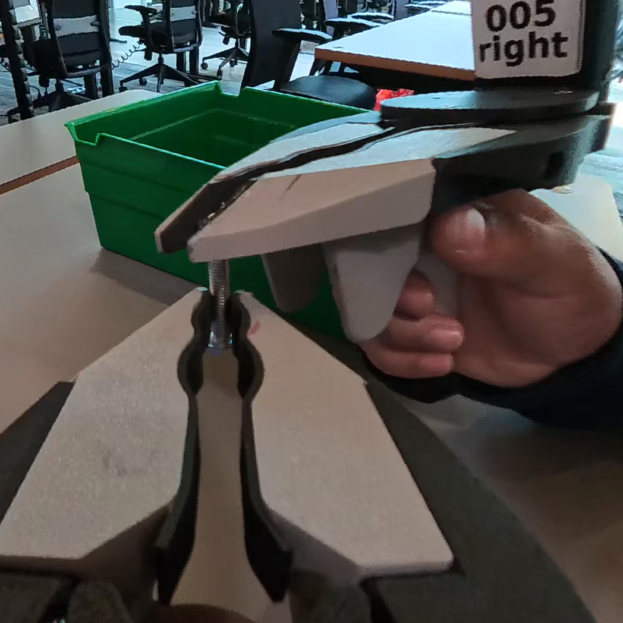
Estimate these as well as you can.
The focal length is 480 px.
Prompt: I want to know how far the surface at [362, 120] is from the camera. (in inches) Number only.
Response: 8.0

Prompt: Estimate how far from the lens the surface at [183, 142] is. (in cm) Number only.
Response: 46.6

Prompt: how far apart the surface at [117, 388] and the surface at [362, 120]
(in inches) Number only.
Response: 6.1

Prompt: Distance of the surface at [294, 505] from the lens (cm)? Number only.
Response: 7.1

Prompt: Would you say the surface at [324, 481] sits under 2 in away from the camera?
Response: No

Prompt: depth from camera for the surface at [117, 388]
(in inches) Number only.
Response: 3.4

